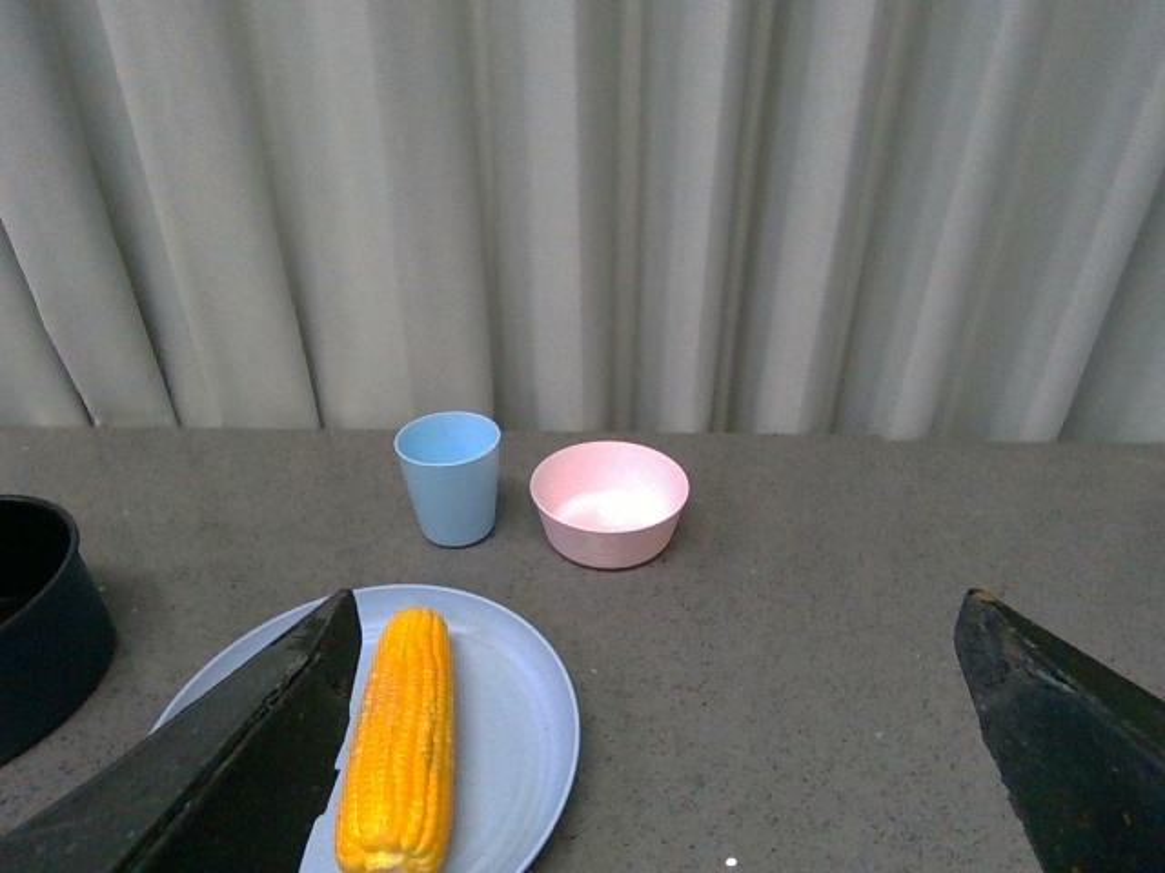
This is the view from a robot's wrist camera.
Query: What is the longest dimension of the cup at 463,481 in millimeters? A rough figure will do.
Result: 105
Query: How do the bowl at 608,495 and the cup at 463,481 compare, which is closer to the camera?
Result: cup
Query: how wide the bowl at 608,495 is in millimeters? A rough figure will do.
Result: 112
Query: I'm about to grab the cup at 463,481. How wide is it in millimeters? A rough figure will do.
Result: 66
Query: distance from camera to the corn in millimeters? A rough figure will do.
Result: 311
